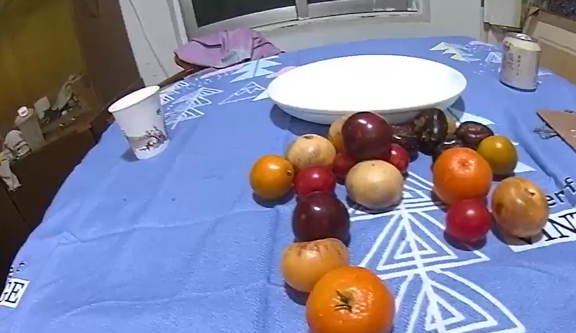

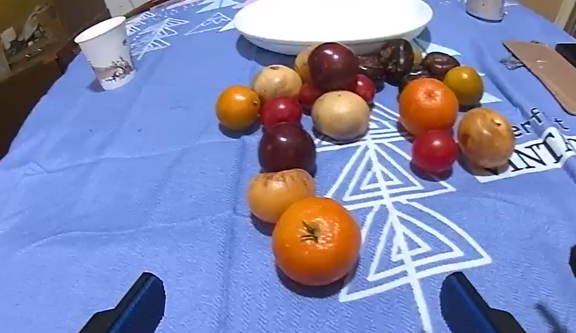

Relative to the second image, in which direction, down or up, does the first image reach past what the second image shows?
Up
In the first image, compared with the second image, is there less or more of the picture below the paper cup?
Less
